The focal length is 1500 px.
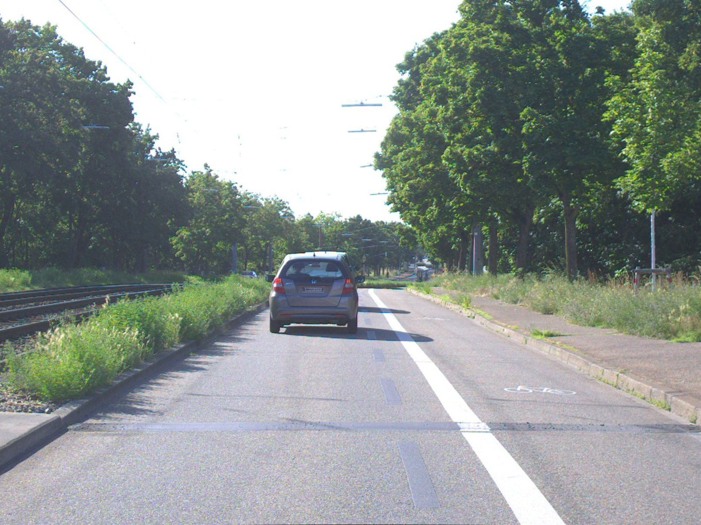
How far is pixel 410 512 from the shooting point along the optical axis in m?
8.78

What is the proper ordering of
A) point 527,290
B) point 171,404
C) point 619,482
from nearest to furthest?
point 619,482, point 171,404, point 527,290

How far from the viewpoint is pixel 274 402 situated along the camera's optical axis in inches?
583

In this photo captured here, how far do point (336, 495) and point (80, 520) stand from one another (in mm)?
1673

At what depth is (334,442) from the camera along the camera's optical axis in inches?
467

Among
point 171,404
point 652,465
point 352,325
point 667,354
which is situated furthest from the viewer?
point 352,325

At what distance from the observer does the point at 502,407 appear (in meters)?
14.8

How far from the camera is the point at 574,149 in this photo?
39.7m

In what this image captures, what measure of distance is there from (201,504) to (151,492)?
0.43 meters

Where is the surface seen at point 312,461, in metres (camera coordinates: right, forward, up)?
(-0.27, 10.70, -1.41)

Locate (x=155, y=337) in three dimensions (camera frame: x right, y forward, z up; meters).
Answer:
(-2.40, 18.55, -0.92)

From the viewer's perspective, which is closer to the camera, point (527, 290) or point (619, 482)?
point (619, 482)

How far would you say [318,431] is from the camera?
12.5m

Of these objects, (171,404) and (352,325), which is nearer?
(171,404)

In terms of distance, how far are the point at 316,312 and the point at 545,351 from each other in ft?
15.9

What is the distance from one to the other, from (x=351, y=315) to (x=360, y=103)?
32382 millimetres

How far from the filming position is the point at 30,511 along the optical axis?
8575 millimetres

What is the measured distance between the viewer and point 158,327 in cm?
1943

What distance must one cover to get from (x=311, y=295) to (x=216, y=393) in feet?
38.2

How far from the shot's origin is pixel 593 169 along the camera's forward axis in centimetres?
4212

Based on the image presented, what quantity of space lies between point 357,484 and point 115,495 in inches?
63.0

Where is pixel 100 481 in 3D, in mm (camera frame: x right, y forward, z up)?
(-1600, 9601, -1389)

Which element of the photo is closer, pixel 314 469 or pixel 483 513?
pixel 483 513
